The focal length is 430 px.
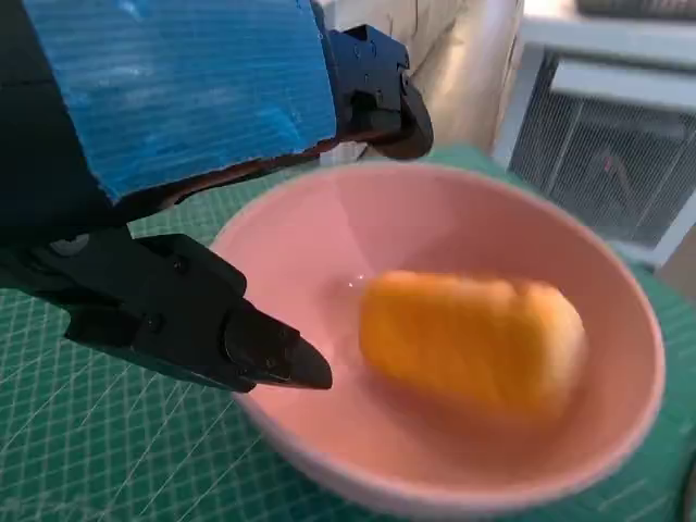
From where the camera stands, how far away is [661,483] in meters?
0.224

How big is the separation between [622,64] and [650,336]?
78.1 cm

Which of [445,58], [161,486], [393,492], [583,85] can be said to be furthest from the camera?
[445,58]

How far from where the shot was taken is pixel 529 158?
2.881 ft

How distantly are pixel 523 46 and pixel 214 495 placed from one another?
84.2cm

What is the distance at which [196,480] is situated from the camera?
21.6 cm

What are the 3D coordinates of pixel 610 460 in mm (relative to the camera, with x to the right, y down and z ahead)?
(85, 63, 135)

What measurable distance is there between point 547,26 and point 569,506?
78.9 cm

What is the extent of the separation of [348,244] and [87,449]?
0.182 meters

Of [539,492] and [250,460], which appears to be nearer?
[539,492]

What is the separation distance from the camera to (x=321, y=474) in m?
0.138

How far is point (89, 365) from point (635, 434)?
286mm

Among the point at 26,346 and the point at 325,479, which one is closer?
the point at 325,479

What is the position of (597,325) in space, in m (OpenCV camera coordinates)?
(0.123, 0.030, 0.207)

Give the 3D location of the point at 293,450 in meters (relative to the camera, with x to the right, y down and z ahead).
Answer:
(-0.017, 0.060, 0.136)

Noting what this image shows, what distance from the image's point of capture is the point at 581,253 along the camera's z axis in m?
0.225

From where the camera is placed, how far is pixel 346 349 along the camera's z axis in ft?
0.780

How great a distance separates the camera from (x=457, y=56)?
64.61 inches

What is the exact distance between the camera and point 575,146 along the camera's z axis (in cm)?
84.4

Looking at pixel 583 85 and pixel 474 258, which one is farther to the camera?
pixel 583 85

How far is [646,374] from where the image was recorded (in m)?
0.167

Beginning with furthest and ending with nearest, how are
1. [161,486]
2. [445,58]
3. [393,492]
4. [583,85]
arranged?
[445,58] → [583,85] → [161,486] → [393,492]
